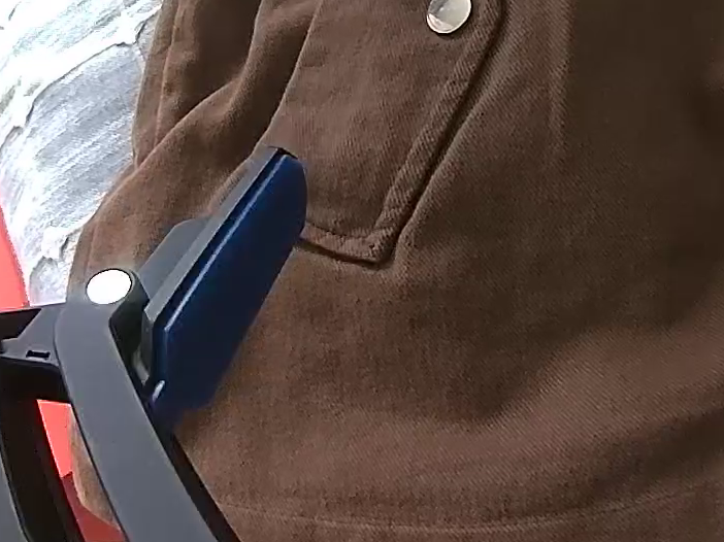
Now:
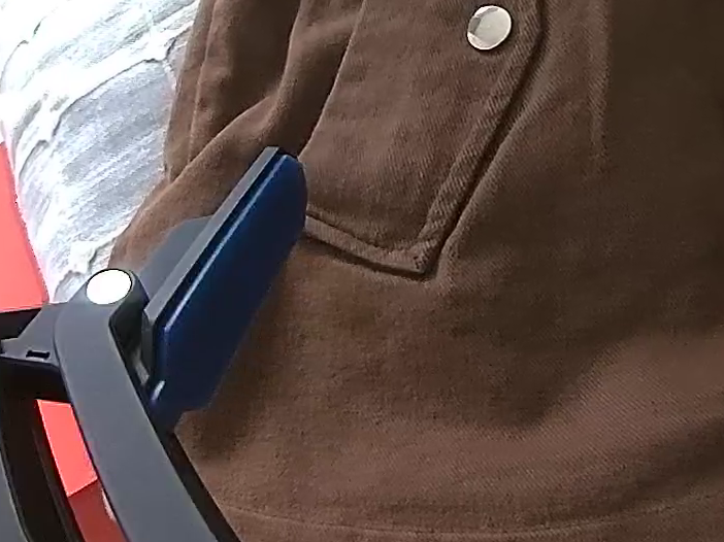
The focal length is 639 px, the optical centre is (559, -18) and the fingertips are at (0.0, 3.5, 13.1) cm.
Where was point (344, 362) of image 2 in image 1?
[304, 352]
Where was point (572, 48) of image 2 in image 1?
[533, 34]
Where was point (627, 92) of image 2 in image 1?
[589, 79]
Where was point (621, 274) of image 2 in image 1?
[581, 268]
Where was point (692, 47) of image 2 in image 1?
[658, 34]
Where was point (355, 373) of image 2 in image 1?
[315, 363]
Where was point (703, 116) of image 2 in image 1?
[668, 106]
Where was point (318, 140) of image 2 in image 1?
[278, 126]
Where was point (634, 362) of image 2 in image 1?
[593, 357]
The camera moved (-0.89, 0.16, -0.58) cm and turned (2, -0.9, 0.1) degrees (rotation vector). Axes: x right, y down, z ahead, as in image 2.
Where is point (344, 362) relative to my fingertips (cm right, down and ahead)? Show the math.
Match in image 1: (304, 352)
Lens distortion: too large to triangulate
Depth by eye ≈ 15.6 cm
Right of the camera ≈ -6.3 cm
Down from the camera ≈ 11.2 cm
Offset = (right, down, depth) − fingertips = (-6.3, 11.2, 15.6) − (0.0, 3.5, 13.1) = (-6.3, 7.7, 2.5) cm
Between the fingers? no
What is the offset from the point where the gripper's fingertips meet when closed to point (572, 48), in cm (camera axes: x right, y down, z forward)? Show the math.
Match in image 1: (533, 34)
Lens distortion: small
Without the rotation = (533, 34) rotated by (-2, 0.9, -0.1) degrees = (543, 57)
Shift in x = 543 − 572 = -29 px
Pixels from centre = 543 − 559 = -16 px
Depth = (focal length × move right − pixels from centre × move ahead) / shift = (639 × (-0.89) − (-16) × (-0.58)) / (-29) = (-568.71 − 9.28) / (-29) = -577.99 / (-29) = 19.9 cm
Right of the camera = (x − centre x) × depth / focal length = (572 − 559) × 19.9 / 639 = 0.4 cm
Down from the camera = (y − centre y) × depth / focal length = (48 − (-18)) × 19.9 / 639 = 2.1 cm
Offset = (right, down, depth) − fingertips = (0.4, 2.1, 19.9) − (0.0, 3.5, 13.1) = (0.4, -1.4, 6.8) cm
Between the fingers? no
